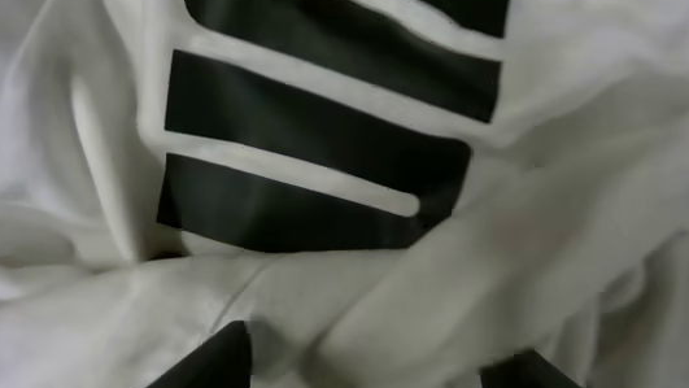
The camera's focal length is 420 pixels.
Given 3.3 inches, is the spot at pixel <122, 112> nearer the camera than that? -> No
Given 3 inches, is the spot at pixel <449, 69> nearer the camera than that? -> No
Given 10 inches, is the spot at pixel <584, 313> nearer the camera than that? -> Yes
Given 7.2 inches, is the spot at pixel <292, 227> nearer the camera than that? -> Yes
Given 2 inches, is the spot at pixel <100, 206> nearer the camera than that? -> No
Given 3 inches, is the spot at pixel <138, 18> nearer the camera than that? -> No
